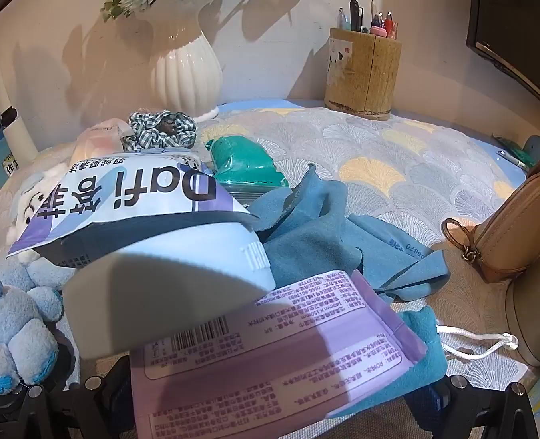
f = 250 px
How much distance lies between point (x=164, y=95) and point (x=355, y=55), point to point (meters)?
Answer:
0.215 meters
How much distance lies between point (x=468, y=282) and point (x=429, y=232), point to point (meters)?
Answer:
0.044 meters
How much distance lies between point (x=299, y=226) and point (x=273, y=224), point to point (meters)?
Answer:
0.011 meters
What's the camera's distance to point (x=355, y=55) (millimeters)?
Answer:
226 millimeters
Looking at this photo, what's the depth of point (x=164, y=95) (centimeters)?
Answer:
23.4 centimeters
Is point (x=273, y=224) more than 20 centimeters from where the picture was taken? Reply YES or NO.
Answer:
NO
